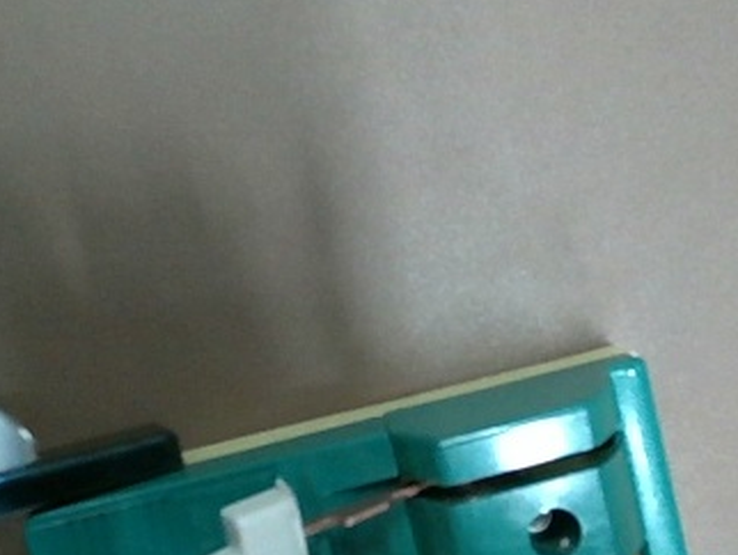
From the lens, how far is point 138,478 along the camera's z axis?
16.5 centimetres

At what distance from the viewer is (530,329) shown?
0.19 m

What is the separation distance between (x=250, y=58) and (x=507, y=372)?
85 millimetres

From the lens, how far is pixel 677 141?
0.630 ft

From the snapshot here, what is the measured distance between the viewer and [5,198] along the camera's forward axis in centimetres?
18.7

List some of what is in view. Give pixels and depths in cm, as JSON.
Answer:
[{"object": "load switch", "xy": [542, 535], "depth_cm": 15.0}]

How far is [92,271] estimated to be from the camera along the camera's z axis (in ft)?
0.61

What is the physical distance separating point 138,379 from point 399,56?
0.09m

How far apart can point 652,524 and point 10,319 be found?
13.6 centimetres

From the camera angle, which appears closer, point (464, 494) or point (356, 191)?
point (464, 494)

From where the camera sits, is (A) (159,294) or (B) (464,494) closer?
(B) (464,494)

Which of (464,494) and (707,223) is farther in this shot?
(707,223)

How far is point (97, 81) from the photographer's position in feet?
0.62

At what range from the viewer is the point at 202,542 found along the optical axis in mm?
159

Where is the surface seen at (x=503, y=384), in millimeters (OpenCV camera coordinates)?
(27, 21, 174)

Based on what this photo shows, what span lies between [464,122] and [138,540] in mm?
105

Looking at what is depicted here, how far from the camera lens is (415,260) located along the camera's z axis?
0.19 metres

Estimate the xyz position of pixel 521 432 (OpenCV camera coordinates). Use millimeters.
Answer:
(25, 26, 144)
